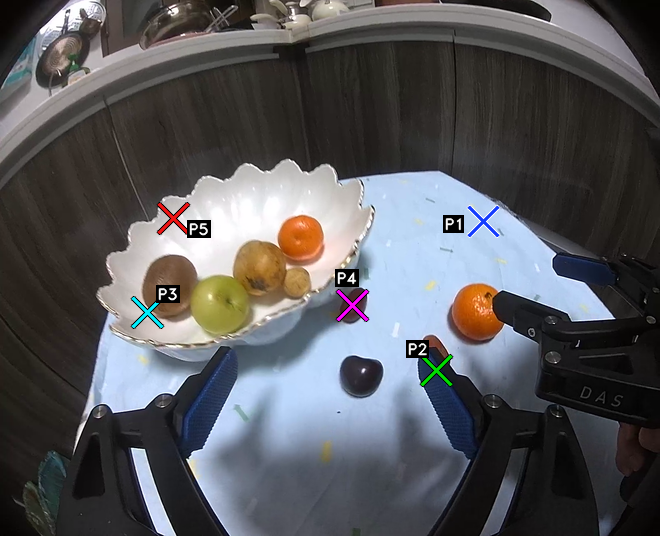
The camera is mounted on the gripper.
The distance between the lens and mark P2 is 8.9cm.
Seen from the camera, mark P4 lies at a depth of 20.3cm.
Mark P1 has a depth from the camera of 28.3cm.
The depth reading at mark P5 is 28.6cm.
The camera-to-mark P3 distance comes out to 20.0cm.
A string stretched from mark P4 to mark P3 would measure 19.4cm.
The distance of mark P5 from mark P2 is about 33.7cm.
